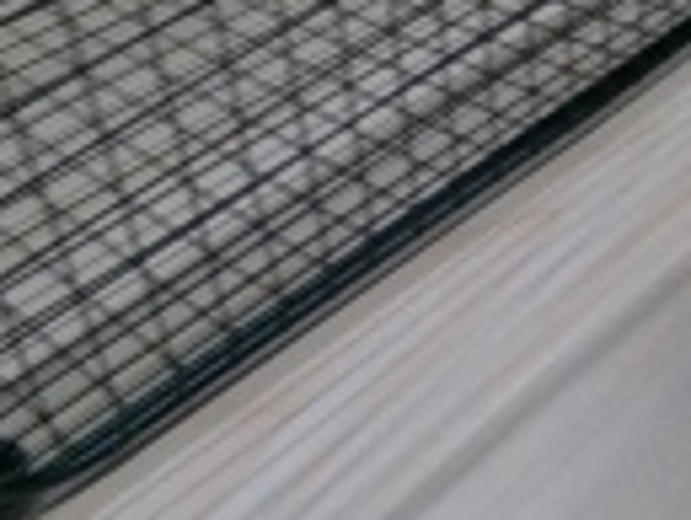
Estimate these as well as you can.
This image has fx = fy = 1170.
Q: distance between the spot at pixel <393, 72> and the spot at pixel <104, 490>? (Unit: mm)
around 145 mm
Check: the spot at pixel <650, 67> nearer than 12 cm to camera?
nope
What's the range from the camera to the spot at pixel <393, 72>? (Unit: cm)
around 31.4 cm
